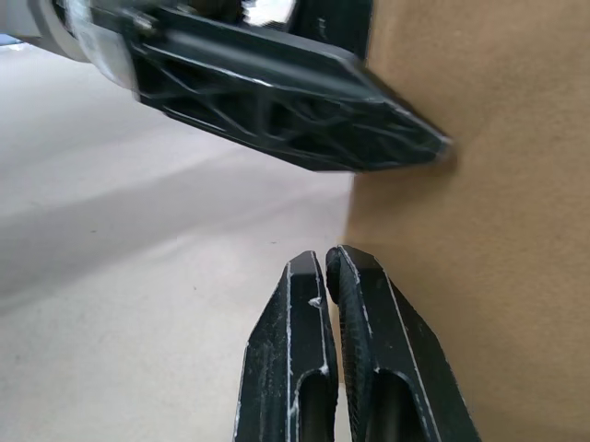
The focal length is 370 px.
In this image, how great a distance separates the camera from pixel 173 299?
18.3 cm

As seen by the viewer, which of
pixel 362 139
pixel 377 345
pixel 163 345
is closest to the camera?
pixel 377 345

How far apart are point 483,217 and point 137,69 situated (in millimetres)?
95

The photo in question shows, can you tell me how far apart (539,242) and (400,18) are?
0.198 ft

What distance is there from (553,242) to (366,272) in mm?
41

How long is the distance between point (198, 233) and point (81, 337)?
7.9 centimetres

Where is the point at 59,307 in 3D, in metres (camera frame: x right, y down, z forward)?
(-0.116, 0.043, 0.180)

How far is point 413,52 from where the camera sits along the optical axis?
87 millimetres

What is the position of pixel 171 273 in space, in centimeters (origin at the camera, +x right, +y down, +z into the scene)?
(-6.4, 2.9, 19.4)

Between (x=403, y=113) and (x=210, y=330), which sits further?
(x=210, y=330)

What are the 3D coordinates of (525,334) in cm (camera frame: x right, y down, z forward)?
(5.6, 2.7, 8.6)

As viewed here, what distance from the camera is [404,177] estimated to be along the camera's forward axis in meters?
0.095

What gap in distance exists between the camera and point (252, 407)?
57 mm

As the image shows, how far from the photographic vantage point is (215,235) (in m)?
0.212

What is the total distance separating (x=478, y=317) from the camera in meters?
0.091

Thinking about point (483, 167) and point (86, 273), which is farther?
point (86, 273)

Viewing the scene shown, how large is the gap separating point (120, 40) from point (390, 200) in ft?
0.268

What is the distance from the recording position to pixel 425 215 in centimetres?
9.2

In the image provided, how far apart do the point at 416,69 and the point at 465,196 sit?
0.107 feet

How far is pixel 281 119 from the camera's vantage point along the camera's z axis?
0.089 m

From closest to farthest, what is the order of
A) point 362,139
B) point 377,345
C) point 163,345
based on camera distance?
point 377,345, point 362,139, point 163,345

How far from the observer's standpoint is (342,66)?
81 mm
